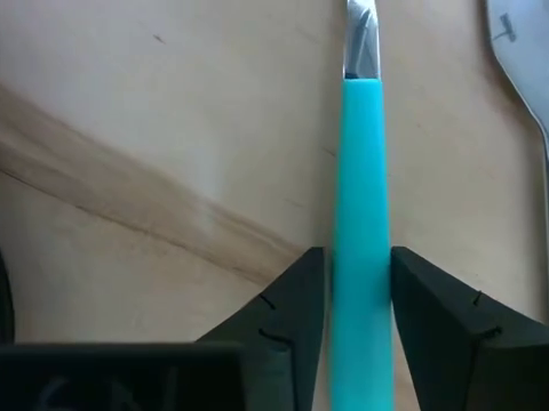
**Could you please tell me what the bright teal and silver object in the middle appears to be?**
It appears to be a utensil with a teal handle and a metal end.

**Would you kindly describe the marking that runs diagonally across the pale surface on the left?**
It is a darker brown, wood-grain-like band with a thin dark line along it.

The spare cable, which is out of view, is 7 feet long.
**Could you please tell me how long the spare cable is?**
The spare cable is 7 feet long.

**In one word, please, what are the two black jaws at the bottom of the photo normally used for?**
Gripping

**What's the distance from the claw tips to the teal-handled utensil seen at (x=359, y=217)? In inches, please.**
About 0.6 inches.

